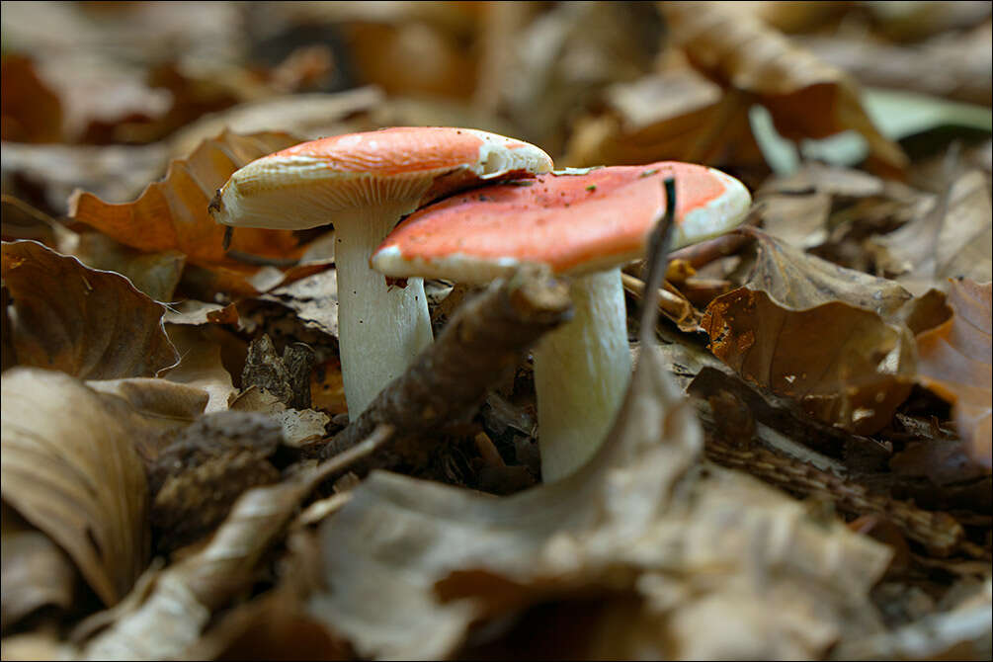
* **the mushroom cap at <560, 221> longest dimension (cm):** 5.6
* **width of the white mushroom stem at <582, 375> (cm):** 1.5
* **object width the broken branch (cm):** 1.1
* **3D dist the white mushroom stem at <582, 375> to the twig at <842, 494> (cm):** 4.5
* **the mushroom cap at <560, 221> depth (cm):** 16.3
